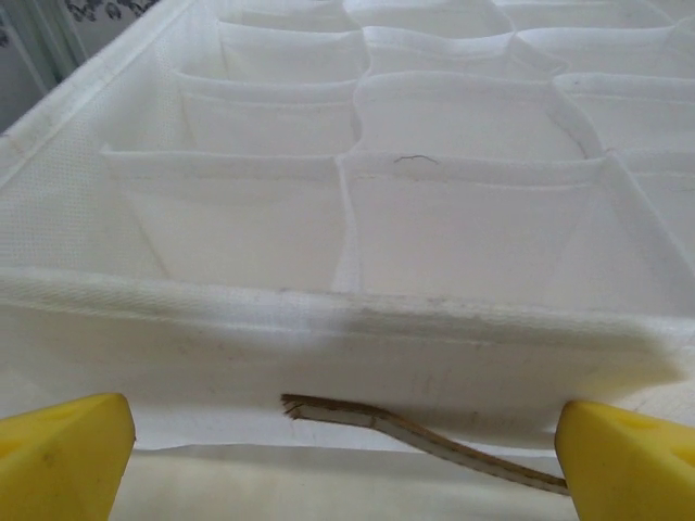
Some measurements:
Please determine how far apart the thin brown strip at <424, 435> and the fabric organizer at <327, 315> are. I need it in cm. -> Somewhere around 4.5 centimeters.
How far is the thin brown strip at <424, 435> beyond point <228, 317> as seen from the camera, in cm? -> It's 2.2 centimeters farther away.
What's the depth to the fabric organizer at <327, 315>, in cm? -> Depth: 7.6 centimeters.
Estimate the camera's range to point <368, 506>. I need it in cm. -> Roughly 14.3 centimeters.
Work out whether point <297, 386> or point <561, 334> is the more distant one. -> Point <297, 386>, I'd say.
Hey, which is nearer the camera, point <383, 43> or point <241, 332>? -> Point <241, 332>, it seems.
Check: point <483, 326> nearer than 10 centimeters to camera? (Y/N) -> Y
Please compute the straight-line distance between point <228, 317> and point <483, 326>. I need it in cm. -> About 4.6 centimeters.
